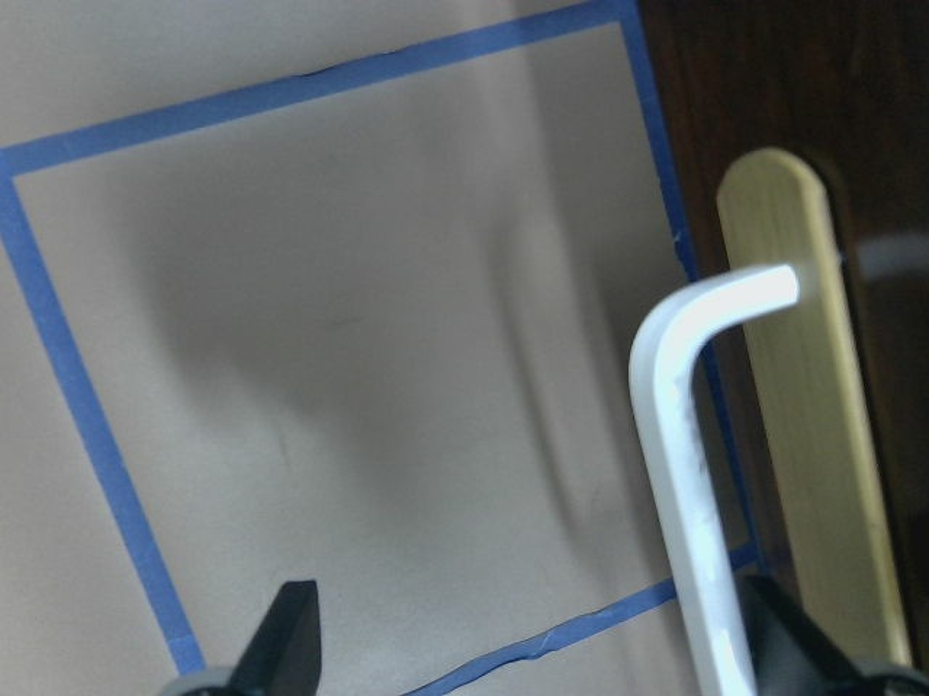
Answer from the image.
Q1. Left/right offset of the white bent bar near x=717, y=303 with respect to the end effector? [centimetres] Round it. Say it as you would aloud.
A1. Five centimetres to the right

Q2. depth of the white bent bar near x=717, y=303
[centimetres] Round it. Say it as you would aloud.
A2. Sixteen centimetres

